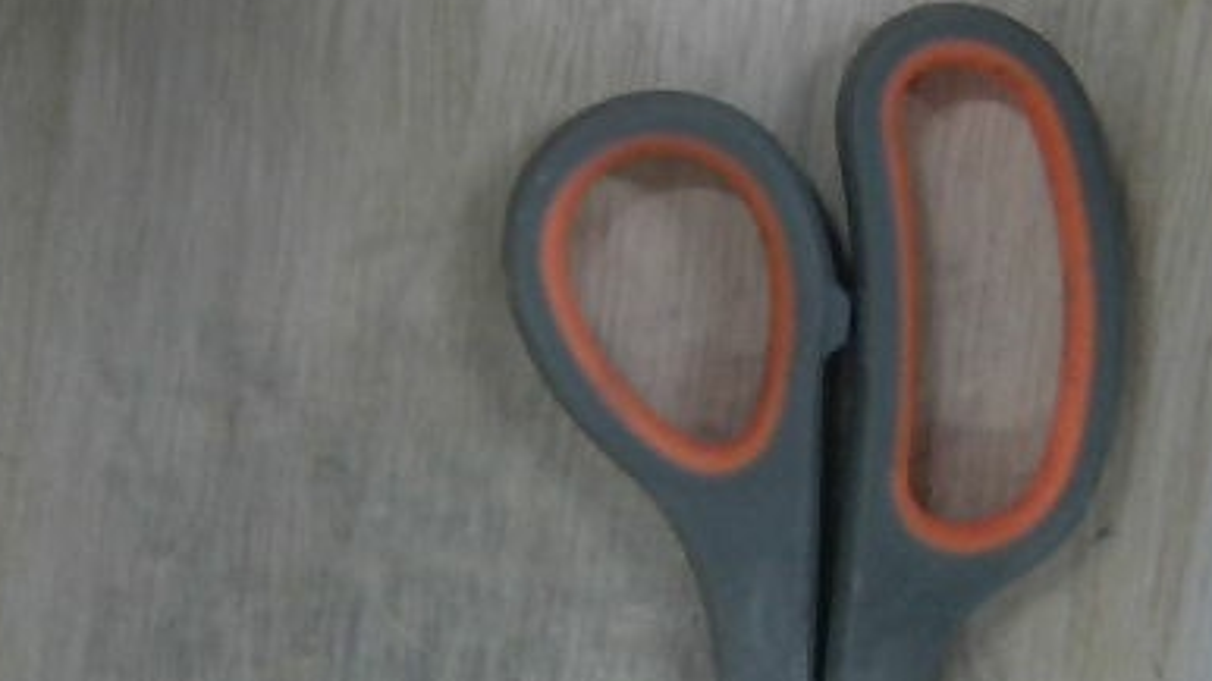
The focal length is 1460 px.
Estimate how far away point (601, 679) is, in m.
0.197
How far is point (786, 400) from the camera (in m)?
0.184
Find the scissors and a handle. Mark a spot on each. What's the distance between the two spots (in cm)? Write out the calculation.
Scissors: pixel (836, 575), depth ≈ 18.8 cm
Handle: pixel (912, 572), depth ≈ 18.6 cm
Difference across the image ≈ 1.0 cm
Depth difference = 18.8 - 18.6 = 0.2 cm
Straight-line distance = sqrt(difference across the image^2 + depth difference^2) = sqrt(1.0^2 + 0.2^2) = 1.0 cm
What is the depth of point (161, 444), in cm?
19.3
